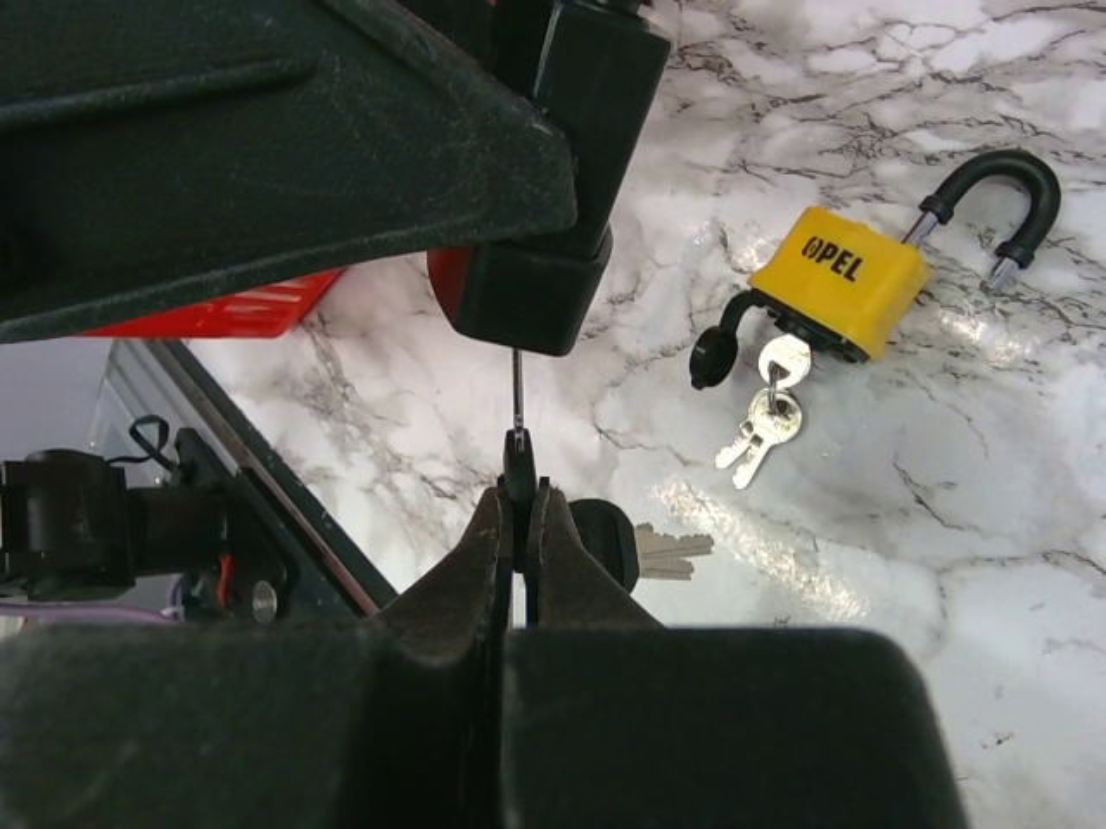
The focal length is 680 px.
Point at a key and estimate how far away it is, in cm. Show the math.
Position in the image: (788, 353)
Endpoints: (765, 381), (804, 342)
Apparent size = √((804 − 765)² + (381 − 342)²) = 55 px
True size ≈ 1.9 cm
Distance = focal length × true size / apparent size = 680 × 1.9 / 55 = 23.5 cm
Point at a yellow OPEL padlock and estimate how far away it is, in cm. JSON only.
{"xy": [839, 284], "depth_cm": 21.6}
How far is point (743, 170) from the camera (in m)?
0.27
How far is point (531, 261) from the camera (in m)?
0.10
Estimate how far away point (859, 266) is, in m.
0.21
